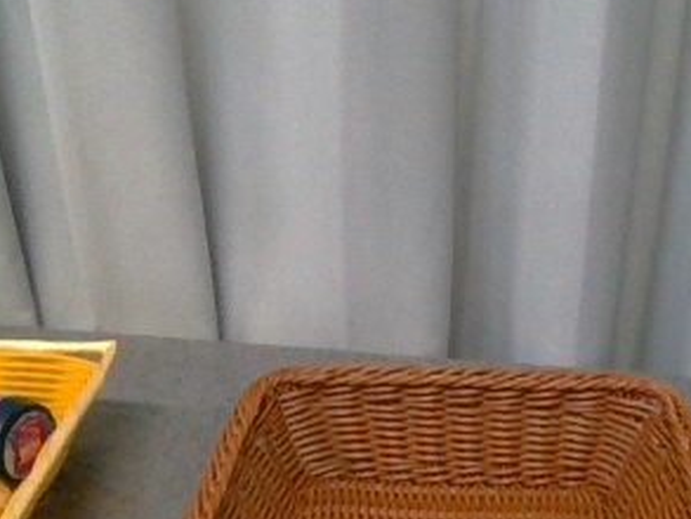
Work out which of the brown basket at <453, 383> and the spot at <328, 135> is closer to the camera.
the brown basket at <453, 383>
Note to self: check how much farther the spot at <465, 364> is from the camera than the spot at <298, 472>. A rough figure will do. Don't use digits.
fifteen centimetres
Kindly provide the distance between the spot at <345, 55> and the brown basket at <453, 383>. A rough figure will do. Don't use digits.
twenty-one centimetres
